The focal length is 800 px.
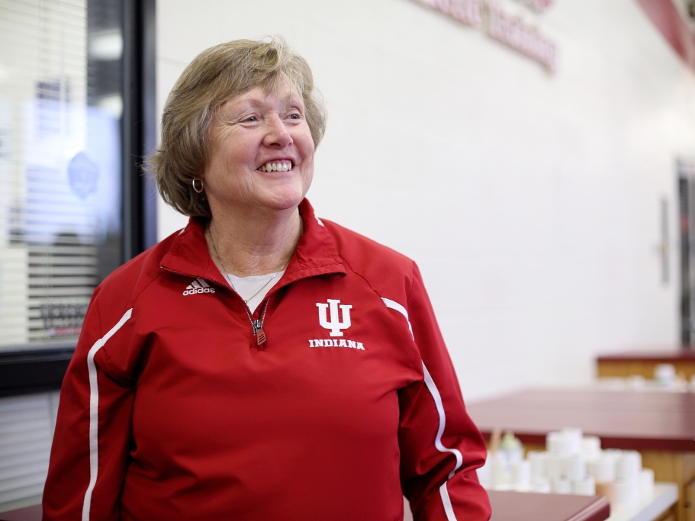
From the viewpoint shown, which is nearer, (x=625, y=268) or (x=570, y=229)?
(x=570, y=229)

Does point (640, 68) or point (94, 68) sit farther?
point (640, 68)

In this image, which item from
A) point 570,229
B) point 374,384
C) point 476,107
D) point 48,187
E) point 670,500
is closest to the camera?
point 374,384

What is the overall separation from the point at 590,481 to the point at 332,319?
1130 millimetres

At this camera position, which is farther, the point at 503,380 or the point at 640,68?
the point at 640,68

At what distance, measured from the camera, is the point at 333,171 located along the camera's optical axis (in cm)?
277

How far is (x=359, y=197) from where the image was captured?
2.89 m

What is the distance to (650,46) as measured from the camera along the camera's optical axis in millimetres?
6474

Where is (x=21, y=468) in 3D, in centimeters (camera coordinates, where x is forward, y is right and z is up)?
(191, -78, -50)

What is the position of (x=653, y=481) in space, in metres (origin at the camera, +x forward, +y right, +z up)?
(2.45, 0.95, -0.69)

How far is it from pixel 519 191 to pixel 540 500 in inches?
98.8

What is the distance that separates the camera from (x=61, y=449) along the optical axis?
136cm

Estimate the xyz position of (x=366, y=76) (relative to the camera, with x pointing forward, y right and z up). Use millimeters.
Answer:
(2972, 71, 687)

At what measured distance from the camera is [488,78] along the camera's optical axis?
3.80 metres

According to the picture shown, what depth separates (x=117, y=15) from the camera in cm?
207

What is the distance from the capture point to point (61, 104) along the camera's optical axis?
6.48 feet

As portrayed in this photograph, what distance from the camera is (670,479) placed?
2.45 m

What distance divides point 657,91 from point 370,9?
4464 millimetres

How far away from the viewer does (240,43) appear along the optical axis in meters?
1.42

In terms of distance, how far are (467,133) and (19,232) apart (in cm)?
221

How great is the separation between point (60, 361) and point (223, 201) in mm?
726

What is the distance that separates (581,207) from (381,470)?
3865mm

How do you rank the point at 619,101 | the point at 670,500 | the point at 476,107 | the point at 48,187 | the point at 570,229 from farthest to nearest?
the point at 619,101 > the point at 570,229 > the point at 476,107 > the point at 670,500 > the point at 48,187
